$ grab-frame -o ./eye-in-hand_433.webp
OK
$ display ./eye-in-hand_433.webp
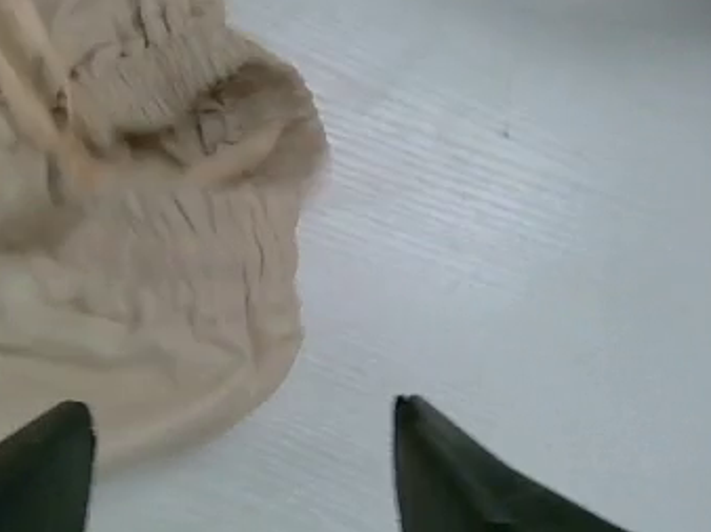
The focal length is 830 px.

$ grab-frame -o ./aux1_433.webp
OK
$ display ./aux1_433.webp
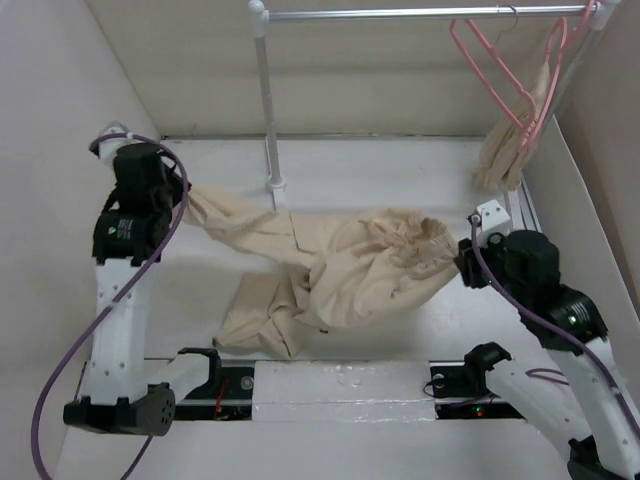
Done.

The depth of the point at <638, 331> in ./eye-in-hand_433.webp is 410 millimetres.
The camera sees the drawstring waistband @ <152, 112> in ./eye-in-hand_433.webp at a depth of 353 millimetres.
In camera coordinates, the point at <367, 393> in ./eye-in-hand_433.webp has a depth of 376 millimetres.
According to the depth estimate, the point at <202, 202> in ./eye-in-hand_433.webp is 367 millimetres from the camera.
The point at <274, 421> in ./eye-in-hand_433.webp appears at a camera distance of 365 millimetres.
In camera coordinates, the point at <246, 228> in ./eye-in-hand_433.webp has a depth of 371 millimetres.
